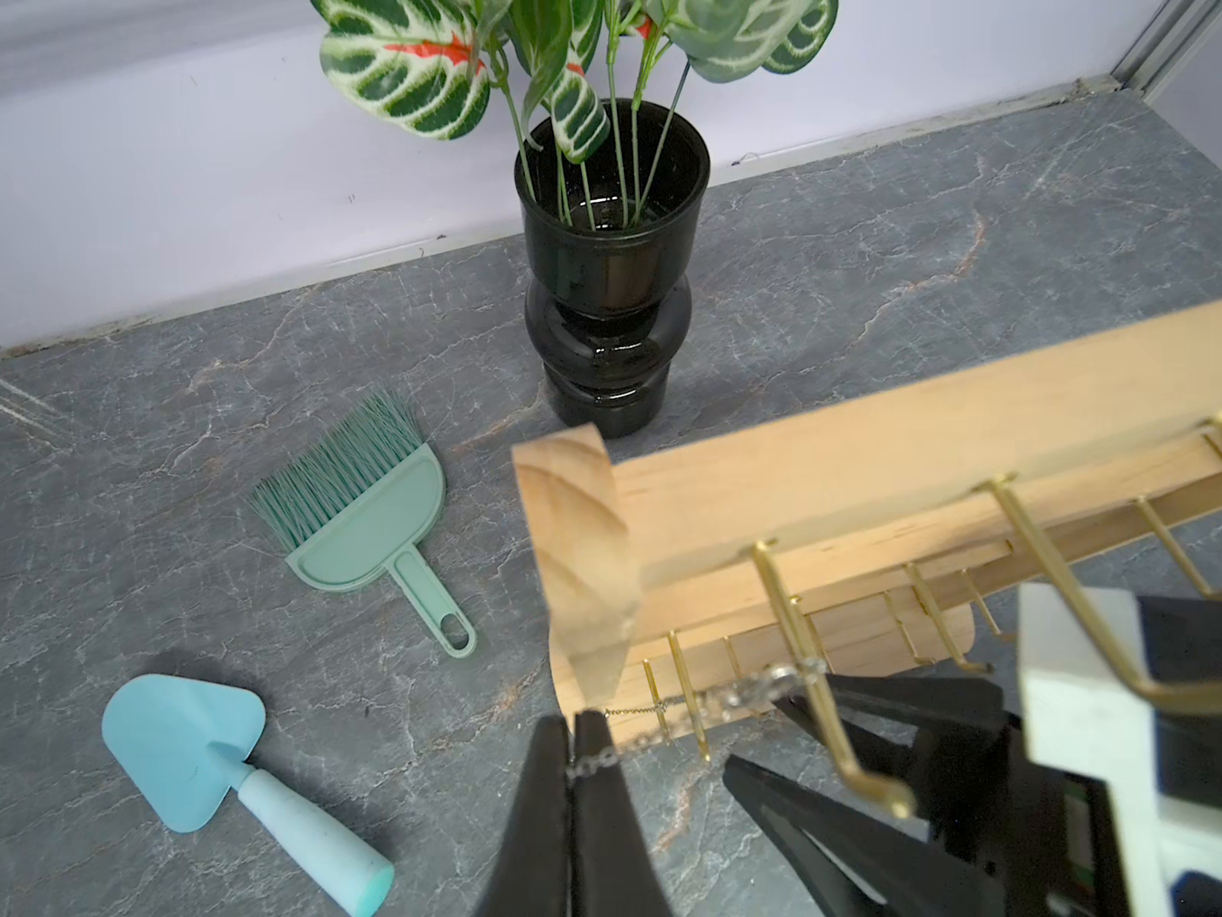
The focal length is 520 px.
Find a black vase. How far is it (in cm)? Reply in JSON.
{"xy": [609, 300], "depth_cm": 26.1}
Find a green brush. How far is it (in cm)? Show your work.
Position in the image: (349, 504)
Edge pixels: (321, 442), (454, 656)
Size in the image = sqrt((454 - 321)^2 + (656 - 442)^2) = 252 px
Actual size ≈ 18.4 cm
Distance from the camera = focal length * actual size / size in the image = 520 * 18.4 / 252 = 38.0 cm
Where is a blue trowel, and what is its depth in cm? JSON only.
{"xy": [181, 727], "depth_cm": 31.2}
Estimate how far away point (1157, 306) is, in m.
0.40
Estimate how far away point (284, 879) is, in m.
0.29
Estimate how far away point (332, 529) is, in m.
0.36
